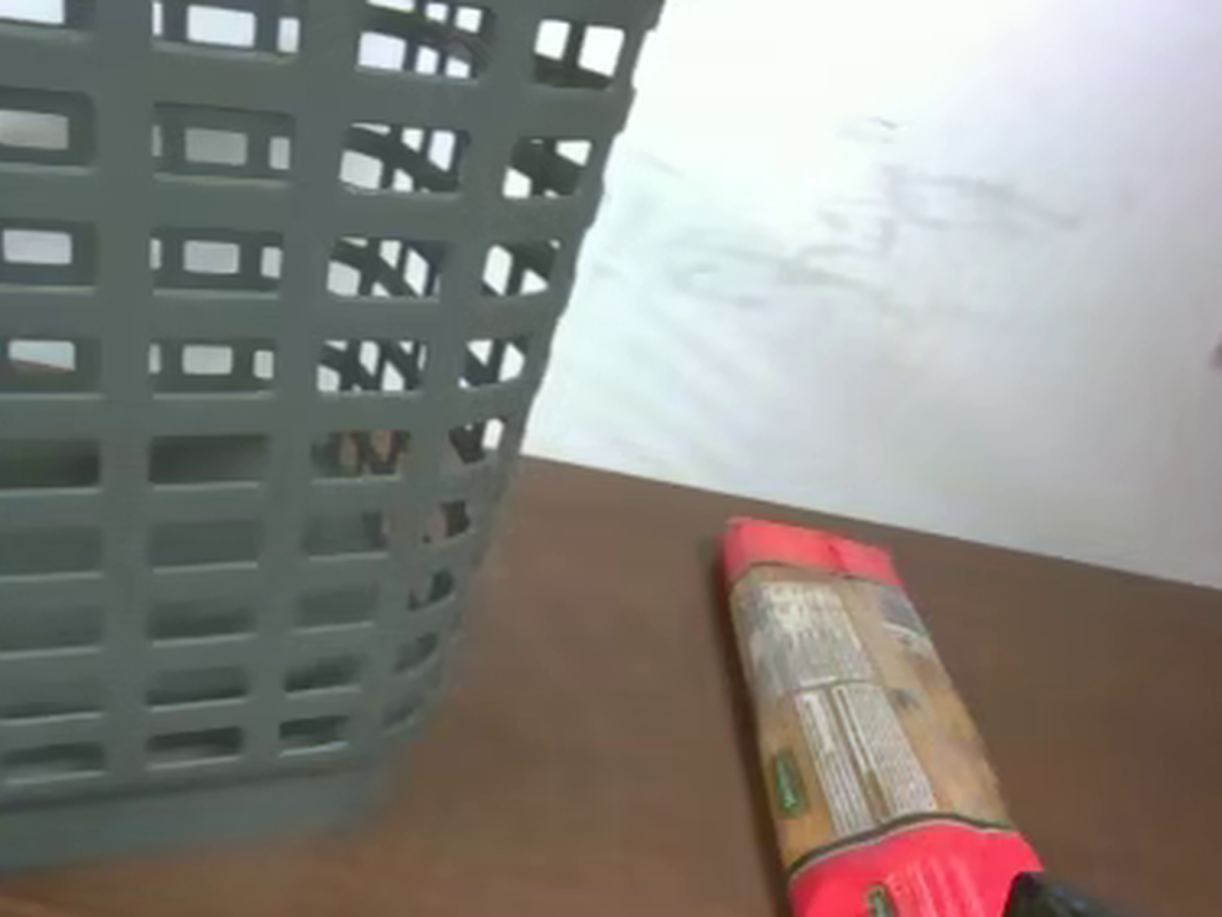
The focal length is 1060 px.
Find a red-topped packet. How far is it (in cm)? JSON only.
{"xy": [901, 850], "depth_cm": 31.8}
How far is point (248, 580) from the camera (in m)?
0.264
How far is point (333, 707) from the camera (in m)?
0.305
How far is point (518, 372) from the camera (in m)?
0.256
